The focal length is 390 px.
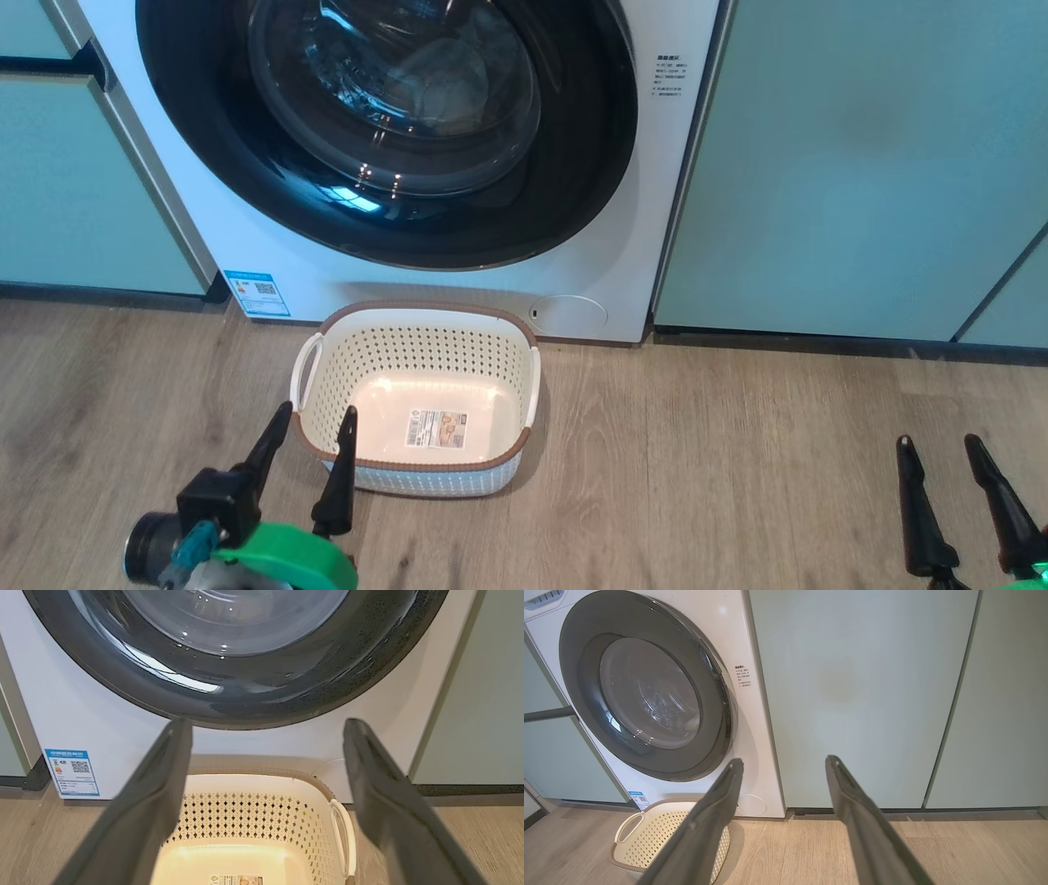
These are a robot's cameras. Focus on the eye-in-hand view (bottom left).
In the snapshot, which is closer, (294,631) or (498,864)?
(294,631)

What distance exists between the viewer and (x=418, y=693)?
0.556 meters

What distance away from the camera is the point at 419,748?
0.635 metres

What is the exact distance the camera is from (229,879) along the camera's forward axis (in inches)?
25.17

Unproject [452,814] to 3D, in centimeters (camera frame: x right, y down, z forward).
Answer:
(36.5, 14.6, 76.0)

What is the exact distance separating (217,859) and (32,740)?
0.355 metres

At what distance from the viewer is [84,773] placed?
0.673 m

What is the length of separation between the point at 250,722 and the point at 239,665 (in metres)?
0.080

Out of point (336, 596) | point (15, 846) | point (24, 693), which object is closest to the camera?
point (336, 596)

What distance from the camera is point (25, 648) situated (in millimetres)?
505

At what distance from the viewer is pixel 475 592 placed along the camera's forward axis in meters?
0.449

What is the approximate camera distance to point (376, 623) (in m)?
0.441

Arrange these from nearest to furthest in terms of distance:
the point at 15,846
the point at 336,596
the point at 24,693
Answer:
1. the point at 336,596
2. the point at 24,693
3. the point at 15,846

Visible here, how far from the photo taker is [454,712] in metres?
0.581

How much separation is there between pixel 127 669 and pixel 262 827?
340 millimetres

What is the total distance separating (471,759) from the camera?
65.4 cm

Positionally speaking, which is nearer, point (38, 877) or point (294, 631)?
point (294, 631)

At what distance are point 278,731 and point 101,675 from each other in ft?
0.871

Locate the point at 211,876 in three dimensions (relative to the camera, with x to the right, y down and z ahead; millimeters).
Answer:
(-78, 212, 643)

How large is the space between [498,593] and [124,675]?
485 mm

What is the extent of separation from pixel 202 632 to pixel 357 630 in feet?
0.663

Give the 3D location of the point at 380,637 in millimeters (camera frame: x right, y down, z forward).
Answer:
(143, -118, 449)

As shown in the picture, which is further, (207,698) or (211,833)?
(211,833)
